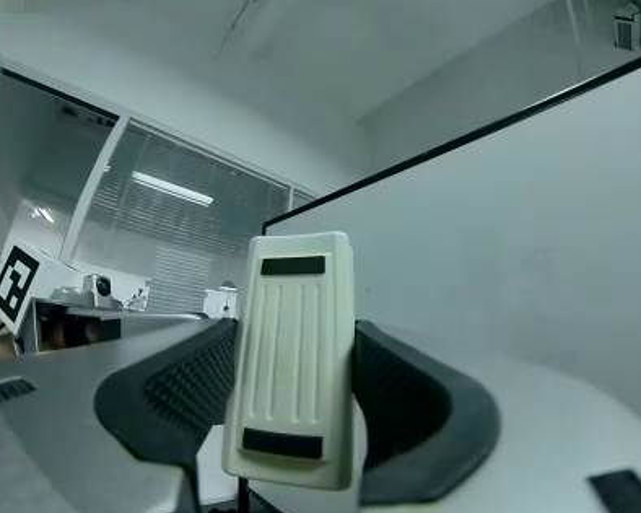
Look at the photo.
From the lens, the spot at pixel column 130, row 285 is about 1.07 m away.
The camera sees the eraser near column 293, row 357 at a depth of 0.10 m.
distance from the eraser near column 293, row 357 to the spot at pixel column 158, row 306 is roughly 1.38 m
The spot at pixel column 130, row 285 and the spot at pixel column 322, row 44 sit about 2.43 m from each other.
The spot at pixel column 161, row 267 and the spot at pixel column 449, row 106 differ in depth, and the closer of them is the spot at pixel column 161, row 267.
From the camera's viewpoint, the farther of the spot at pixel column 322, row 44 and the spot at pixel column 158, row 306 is the spot at pixel column 322, row 44.
